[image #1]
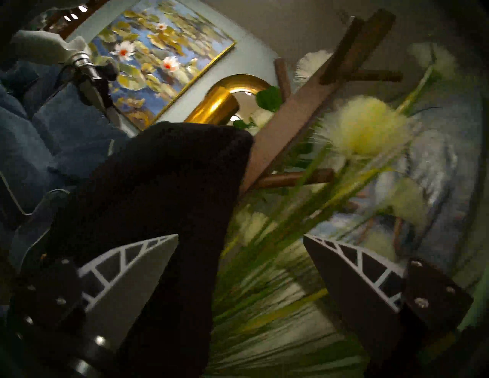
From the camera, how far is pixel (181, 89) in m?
~1.6 metres

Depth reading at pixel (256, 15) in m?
~1.4 metres

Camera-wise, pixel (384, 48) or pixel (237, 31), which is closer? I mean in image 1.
pixel (384, 48)

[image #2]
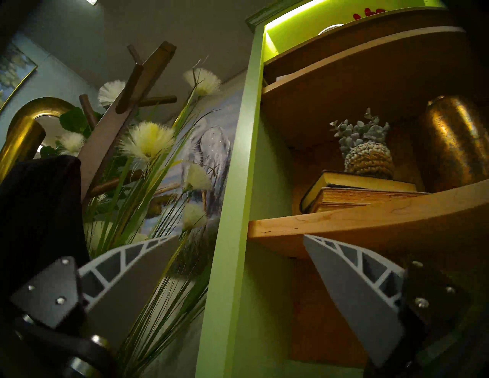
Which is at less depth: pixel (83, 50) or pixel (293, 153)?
pixel (293, 153)

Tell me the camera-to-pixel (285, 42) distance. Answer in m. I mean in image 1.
~1.5 metres

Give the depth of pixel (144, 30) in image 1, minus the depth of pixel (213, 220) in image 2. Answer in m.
0.8 metres

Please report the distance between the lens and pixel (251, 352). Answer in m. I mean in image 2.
~0.3 metres

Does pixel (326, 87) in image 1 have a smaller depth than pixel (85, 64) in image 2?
yes

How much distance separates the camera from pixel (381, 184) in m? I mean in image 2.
~0.3 metres

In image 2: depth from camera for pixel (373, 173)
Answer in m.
~0.3 metres

